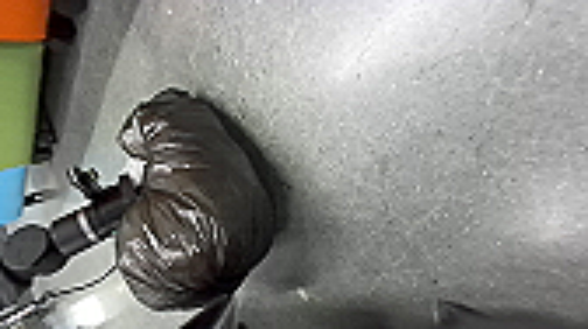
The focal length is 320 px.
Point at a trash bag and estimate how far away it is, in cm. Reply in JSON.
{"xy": [194, 236], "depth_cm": 34.1}
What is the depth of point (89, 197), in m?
0.465
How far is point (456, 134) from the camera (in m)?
0.295
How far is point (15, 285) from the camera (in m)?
0.456
